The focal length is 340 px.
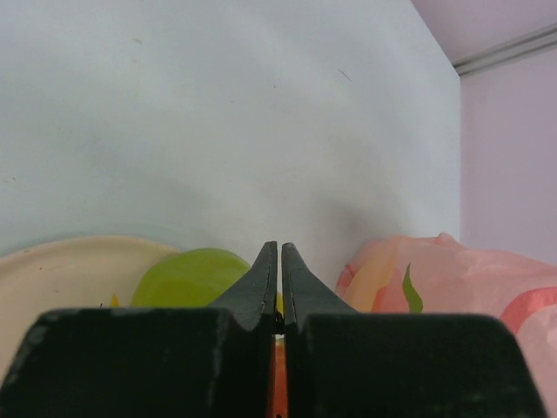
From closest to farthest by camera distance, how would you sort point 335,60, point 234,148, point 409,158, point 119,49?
point 119,49
point 234,148
point 335,60
point 409,158

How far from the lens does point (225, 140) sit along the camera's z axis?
0.268 m

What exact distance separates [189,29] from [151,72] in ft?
0.171

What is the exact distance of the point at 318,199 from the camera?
13.37 inches

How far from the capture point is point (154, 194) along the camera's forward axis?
0.730 feet

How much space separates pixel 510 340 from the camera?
1.35 inches

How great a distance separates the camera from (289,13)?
0.342 meters

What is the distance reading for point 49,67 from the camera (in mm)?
189

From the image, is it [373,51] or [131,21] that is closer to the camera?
[131,21]

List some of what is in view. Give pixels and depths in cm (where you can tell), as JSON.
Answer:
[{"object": "green pear", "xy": [187, 277], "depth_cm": 19.7}, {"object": "plate", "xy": [61, 271], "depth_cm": 17.5}, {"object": "bag", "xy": [452, 279]}, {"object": "orange strip", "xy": [277, 379]}]

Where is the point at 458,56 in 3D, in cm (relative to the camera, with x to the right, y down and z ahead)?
(38.3, -32.0, 73.2)

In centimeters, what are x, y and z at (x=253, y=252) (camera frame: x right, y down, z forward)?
(-2.1, 3.7, 27.5)

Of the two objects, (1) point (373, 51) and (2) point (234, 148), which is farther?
(1) point (373, 51)

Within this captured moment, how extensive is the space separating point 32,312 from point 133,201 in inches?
3.07

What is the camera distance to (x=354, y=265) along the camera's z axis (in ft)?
1.186

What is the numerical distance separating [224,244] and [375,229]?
0.222 metres

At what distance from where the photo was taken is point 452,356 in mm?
32

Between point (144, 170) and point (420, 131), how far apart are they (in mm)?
460
